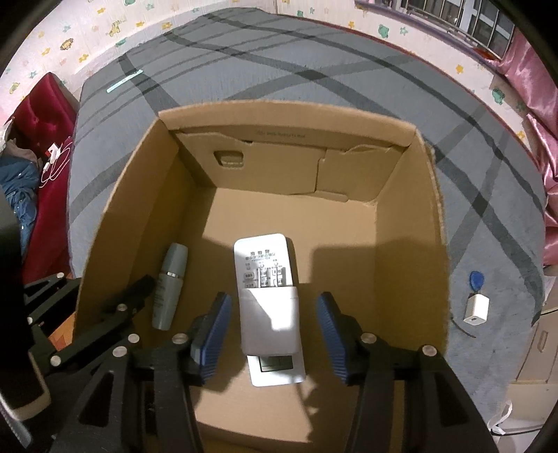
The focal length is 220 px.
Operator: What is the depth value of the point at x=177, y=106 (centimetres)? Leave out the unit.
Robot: 34.9
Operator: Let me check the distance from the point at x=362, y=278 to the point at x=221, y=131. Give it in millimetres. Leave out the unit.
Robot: 190
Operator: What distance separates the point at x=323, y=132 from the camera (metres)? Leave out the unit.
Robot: 0.148
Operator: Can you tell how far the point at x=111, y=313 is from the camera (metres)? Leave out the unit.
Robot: 0.111
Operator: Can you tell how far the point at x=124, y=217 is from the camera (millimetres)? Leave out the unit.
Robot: 130
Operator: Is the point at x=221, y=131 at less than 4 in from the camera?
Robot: No.
